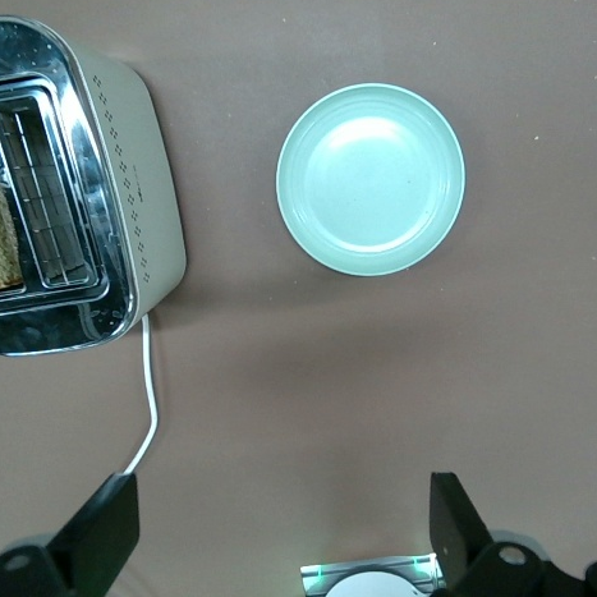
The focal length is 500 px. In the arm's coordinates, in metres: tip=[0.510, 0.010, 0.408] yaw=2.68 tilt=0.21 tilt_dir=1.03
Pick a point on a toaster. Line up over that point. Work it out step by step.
Toaster: at (59, 116)
Where the gripper would land: (313, 247)
Gap right in the picture: about -0.177 m
Gap up in the picture: about 0.131 m
Picture right, in the arm's axes = (cos(yaw), sin(yaw)) = (cos(2.68), sin(2.68)) = (-0.895, 0.445)
Picture up, in the arm's axes = (-sin(yaw), cos(yaw)) = (-0.445, -0.895)
Move = gap right * picture right + gap up * picture up = -0.177 * (-0.895, 0.445) + 0.131 * (-0.445, -0.895) = (0.100, -0.196) m
Target = tip + move = (0.510, 0.010) + (0.100, -0.196) = (0.610, -0.186) m
Distance to move = sqrt(0.100^2 + (-0.196)^2) = 0.220 m
Lined up before the move (within 0.02 m)? 0.220 >= 0.02, so no
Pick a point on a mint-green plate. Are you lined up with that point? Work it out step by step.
Mint-green plate: at (371, 161)
Where the gripper would land: (313, 247)
Gap right in the picture: about 0.064 m
Gap up in the picture: about 0.090 m
Picture right, in the arm's axes = (cos(yaw), sin(yaw)) = (cos(2.68), sin(2.68)) = (-0.895, 0.445)
Picture up, in the arm's axes = (-sin(yaw), cos(yaw)) = (-0.445, -0.895)
Move = gap right * picture right + gap up * picture up = 0.064 * (-0.895, 0.445) + 0.090 * (-0.445, -0.895) = (-0.097, -0.052) m
Target = tip + move = (0.510, 0.010) + (-0.097, -0.052) = (0.413, -0.042) m
Distance to move = sqrt((-0.097)^2 + (-0.052)^2) = 0.110 m
Lined up (within 0.02 m)? 0.110 >= 0.02, so no
